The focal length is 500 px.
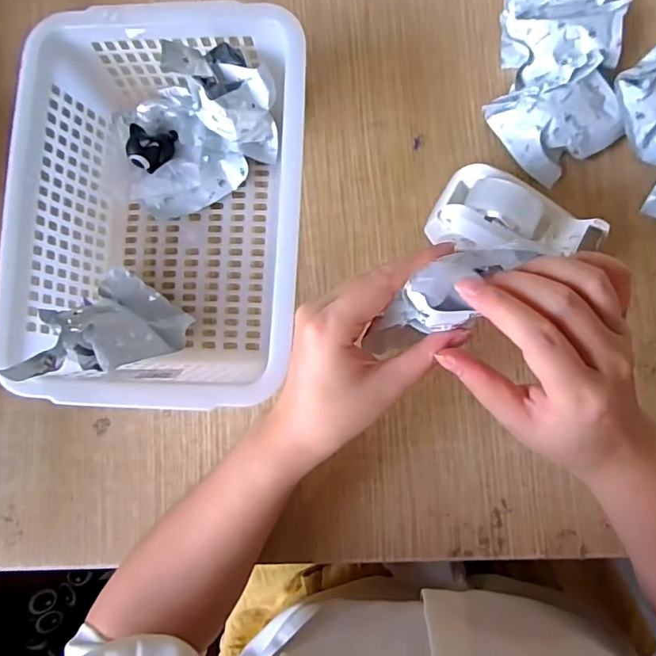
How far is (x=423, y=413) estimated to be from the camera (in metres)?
0.376

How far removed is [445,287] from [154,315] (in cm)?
24.8

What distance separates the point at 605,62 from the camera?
37.3 centimetres

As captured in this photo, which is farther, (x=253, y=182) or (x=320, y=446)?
(x=253, y=182)

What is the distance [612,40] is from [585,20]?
0.081 ft

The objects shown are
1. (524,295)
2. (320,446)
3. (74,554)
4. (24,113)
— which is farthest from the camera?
(74,554)

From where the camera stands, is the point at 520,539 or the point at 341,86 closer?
the point at 520,539

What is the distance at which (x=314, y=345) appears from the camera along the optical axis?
0.261 m

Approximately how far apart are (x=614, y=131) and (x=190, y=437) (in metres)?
0.394

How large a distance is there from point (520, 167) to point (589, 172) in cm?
5.2

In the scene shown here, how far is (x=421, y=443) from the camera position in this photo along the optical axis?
373mm

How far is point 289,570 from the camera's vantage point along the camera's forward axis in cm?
47.8

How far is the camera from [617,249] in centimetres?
37.3

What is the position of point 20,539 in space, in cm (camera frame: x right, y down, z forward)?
(-24.7, 17.1, 40.4)

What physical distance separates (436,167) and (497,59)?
10.0 centimetres

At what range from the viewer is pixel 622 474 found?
27.6cm

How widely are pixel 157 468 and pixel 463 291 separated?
0.931 ft

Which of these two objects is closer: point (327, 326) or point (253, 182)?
point (327, 326)

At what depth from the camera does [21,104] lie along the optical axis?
343 mm

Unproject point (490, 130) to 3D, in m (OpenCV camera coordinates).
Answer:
(0.126, -0.154, 0.395)

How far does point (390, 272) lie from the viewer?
261mm

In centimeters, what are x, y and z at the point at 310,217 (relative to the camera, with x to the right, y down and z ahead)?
(-1.4, -8.8, 40.6)

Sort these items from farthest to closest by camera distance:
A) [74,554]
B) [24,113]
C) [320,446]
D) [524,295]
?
[74,554] > [24,113] > [320,446] > [524,295]
